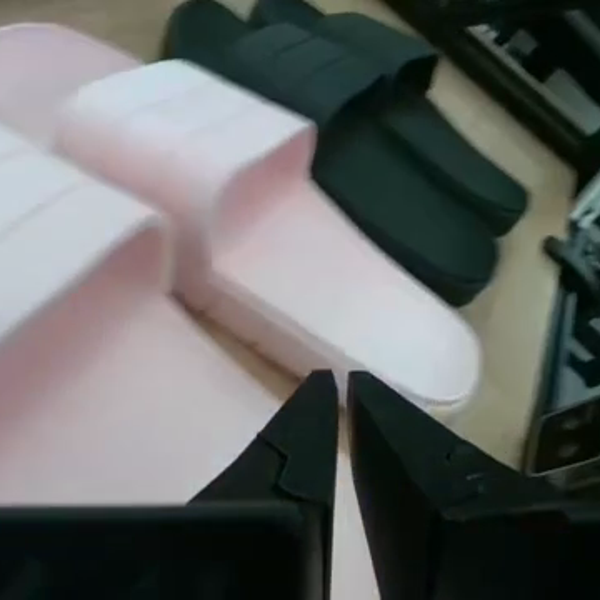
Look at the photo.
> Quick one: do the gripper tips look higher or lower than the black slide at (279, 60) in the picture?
Lower.
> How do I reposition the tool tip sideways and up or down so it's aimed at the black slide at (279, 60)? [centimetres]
Left by 2.0 centimeters, then up by 7.9 centimeters.
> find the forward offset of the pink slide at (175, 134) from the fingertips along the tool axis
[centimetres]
Approx. 11.7 centimeters.
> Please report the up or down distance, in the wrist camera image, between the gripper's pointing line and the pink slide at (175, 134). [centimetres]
Up by 4.6 centimeters.
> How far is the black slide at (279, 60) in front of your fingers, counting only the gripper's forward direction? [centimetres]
Approx. 21.1 centimeters.
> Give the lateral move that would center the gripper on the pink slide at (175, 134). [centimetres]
Left by 5.6 centimeters.
